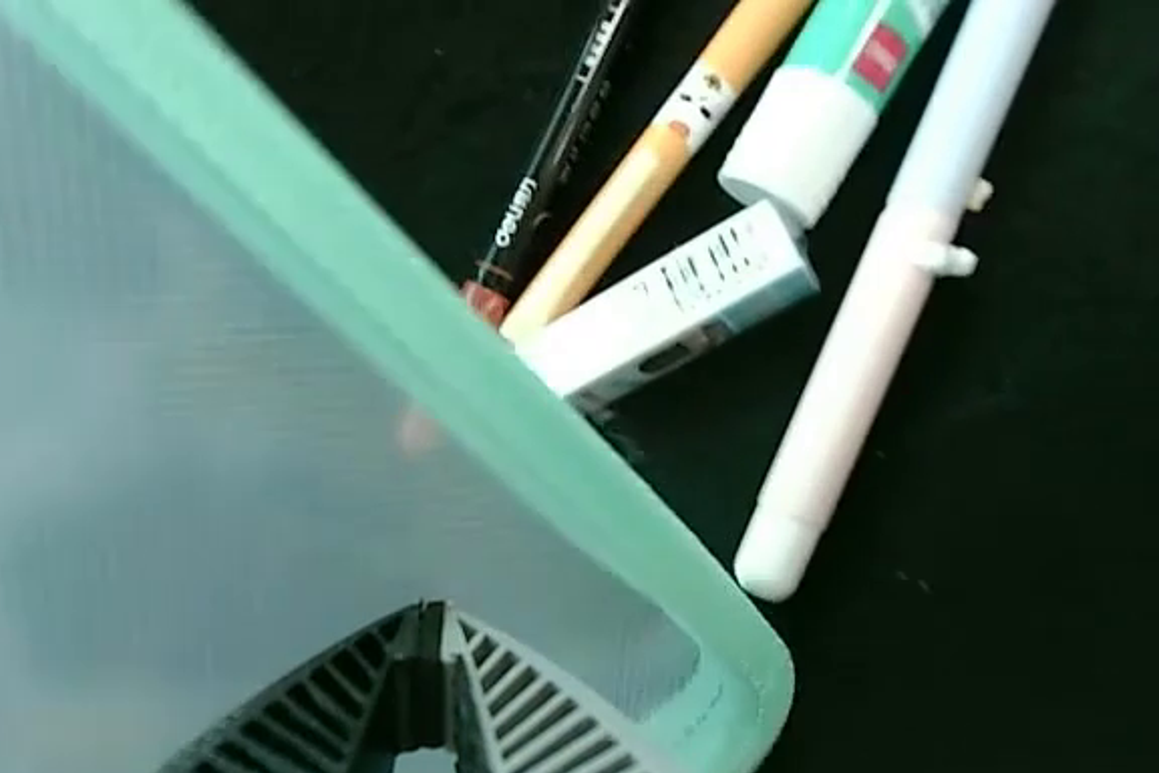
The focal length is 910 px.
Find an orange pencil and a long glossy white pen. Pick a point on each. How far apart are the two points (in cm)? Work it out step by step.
Orange pencil: at (602, 246), depth ≈ 18.4 cm
Long glossy white pen: at (910, 250), depth ≈ 15.3 cm
Gap across the image ≈ 4.9 cm
Depth gap = 18.4 − 15.3 = 3.1 cm
Distance = √(gap across the image² + depth gap²) = √(4.9² + 3.1²) = 5.8 cm
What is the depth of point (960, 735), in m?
0.150
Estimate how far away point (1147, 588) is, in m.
0.139
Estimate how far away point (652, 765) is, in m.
0.096
